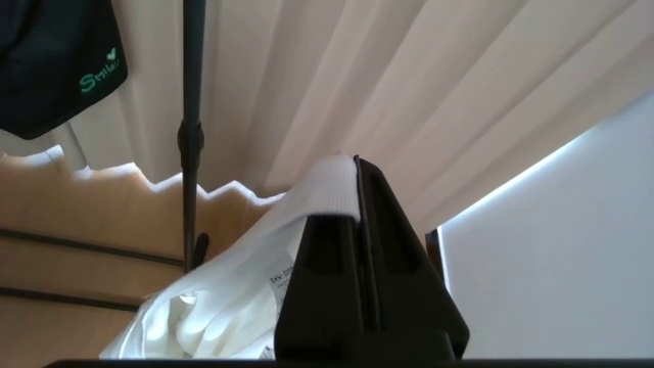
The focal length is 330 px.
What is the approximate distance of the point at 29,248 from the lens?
103.1cm

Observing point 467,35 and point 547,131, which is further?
point 547,131

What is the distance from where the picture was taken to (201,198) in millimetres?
1308

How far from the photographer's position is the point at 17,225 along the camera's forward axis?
105.2cm

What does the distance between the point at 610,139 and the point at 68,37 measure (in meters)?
1.242

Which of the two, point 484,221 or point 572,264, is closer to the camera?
point 572,264

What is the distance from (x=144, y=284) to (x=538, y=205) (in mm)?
1317

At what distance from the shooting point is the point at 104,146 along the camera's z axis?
1.111m

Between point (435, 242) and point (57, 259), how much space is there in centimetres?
143.8

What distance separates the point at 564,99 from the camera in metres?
0.857

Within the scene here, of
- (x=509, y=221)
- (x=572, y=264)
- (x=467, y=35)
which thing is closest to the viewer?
(x=467, y=35)

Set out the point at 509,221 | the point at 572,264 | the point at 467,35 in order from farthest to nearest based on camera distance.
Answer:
the point at 509,221
the point at 572,264
the point at 467,35

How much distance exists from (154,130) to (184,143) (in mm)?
689

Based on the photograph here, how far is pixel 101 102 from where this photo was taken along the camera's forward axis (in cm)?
95.5

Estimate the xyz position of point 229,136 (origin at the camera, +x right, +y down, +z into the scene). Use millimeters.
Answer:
(-314, -156, 1083)

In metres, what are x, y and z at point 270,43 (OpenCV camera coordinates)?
(-0.136, -0.345, 0.809)

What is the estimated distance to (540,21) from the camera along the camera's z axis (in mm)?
689

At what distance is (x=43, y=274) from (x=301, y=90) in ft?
3.199

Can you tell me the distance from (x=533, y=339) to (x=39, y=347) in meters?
1.434

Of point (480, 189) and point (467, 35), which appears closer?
point (467, 35)

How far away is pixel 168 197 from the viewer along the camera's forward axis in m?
1.264

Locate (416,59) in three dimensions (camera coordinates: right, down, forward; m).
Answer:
(0.217, -0.299, 0.793)

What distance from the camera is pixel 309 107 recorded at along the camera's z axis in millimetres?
951
